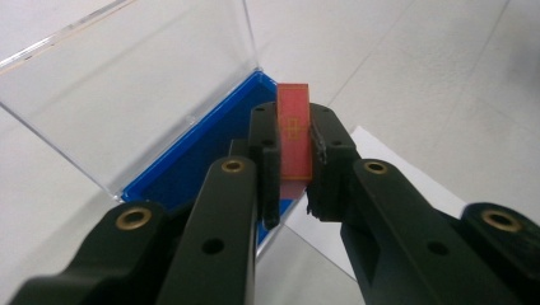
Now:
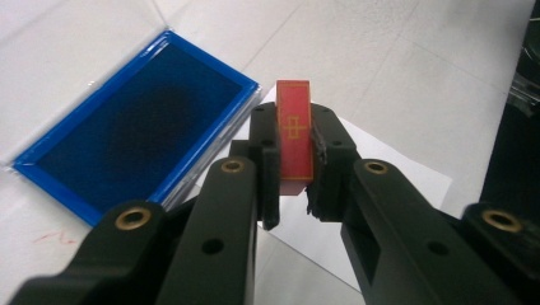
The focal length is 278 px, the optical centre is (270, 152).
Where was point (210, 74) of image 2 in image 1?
hidden
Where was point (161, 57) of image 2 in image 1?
[250, 96]
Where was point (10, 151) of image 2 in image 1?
[112, 177]
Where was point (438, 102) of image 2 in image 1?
[504, 159]
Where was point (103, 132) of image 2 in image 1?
[201, 168]
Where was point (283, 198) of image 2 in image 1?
hidden
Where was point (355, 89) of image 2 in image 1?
[427, 140]
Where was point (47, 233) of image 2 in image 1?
hidden
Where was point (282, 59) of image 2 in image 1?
[357, 104]
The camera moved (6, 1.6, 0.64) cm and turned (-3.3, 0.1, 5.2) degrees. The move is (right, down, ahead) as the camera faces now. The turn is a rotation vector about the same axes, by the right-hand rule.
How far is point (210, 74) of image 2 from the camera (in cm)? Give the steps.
In image 1: hidden, so can't triangulate
Estimated depth ≈ 19.7 cm
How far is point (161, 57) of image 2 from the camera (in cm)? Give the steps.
In image 1: (250, 96)
Lens distortion: small
Without the rotation = (250, 96) rotated by (3.3, -0.1, -5.2) degrees = (243, 81)
Disparity in x = 243 − 161 = 82 px
Pixels from centre = 243 − 270 = -27 px
Depth = (focal length × move right − pixels from centre × move ahead) / disparity = (278 × 6 − (-27) × 0.64) / 82 = (1668 − (-17.28)) / 82 = 1685.28 / 82 = 20.6 cm
